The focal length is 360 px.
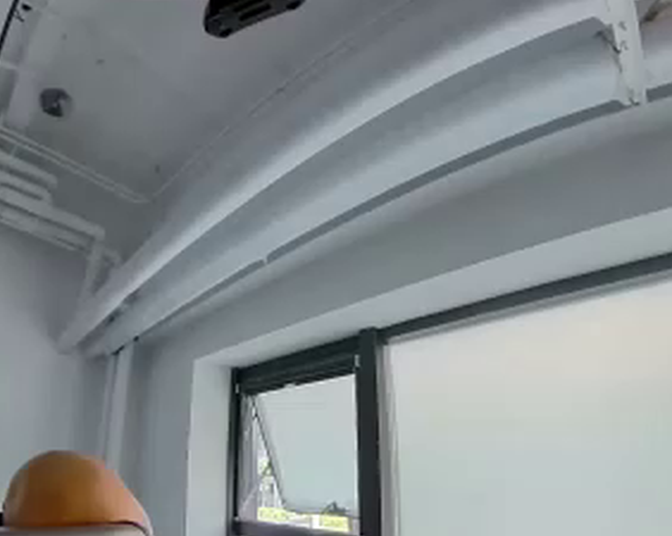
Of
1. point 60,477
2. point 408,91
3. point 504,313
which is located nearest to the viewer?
point 60,477

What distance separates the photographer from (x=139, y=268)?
1.347 meters

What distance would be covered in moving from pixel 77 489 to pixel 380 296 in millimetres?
1132

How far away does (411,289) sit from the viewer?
3.817 feet

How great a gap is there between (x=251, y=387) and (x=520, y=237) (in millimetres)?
1453

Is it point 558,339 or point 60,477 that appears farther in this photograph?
point 558,339

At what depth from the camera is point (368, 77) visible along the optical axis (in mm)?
808

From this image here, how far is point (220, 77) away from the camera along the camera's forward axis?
199.2 centimetres

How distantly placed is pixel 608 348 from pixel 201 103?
2.345 metres

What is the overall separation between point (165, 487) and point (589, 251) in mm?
2107

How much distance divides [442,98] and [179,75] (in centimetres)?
169.8

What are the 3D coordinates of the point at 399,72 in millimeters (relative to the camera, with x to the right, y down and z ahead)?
(136, -420, 774)

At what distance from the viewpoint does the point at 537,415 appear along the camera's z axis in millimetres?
1041

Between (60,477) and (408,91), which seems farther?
(408,91)

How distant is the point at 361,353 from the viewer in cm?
145.1

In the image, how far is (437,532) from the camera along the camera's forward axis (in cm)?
103.7

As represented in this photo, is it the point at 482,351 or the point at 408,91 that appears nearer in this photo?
the point at 408,91

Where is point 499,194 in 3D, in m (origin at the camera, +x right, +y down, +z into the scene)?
(0.480, -0.233, 1.073)

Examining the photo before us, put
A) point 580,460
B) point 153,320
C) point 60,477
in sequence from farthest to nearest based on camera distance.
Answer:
point 153,320, point 580,460, point 60,477

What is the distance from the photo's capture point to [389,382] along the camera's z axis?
4.566 ft

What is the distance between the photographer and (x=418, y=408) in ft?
4.257

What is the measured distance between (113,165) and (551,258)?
272.9cm

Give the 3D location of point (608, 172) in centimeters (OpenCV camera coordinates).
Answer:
(72.5, -29.2, 89.2)
